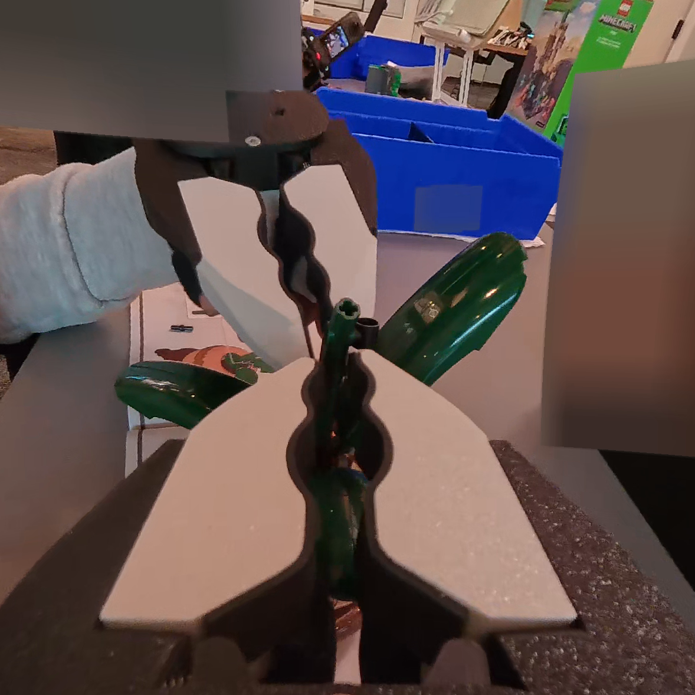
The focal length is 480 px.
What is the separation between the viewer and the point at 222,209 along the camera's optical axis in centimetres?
17.7

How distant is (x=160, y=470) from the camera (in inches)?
3.32

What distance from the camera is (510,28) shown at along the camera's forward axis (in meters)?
3.801

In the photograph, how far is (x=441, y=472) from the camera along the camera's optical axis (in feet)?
0.278

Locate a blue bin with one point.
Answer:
(439, 175)

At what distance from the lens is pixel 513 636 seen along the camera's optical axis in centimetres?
5.8

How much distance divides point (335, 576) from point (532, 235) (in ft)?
1.925

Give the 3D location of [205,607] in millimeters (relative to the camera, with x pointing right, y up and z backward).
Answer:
(-19, -35, -61)

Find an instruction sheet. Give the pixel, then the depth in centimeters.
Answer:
(170, 322), 36.9 centimeters

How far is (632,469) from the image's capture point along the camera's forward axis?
0.289 metres

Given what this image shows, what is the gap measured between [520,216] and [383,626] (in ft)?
1.994

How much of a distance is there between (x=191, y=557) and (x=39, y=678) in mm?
22

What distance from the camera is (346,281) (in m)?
0.164

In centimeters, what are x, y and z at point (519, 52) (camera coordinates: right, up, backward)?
(131.3, 222.1, -391.8)

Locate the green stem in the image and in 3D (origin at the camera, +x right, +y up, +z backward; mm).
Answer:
(338, 334), at (-2, 3, -135)

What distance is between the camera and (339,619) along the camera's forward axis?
195 millimetres
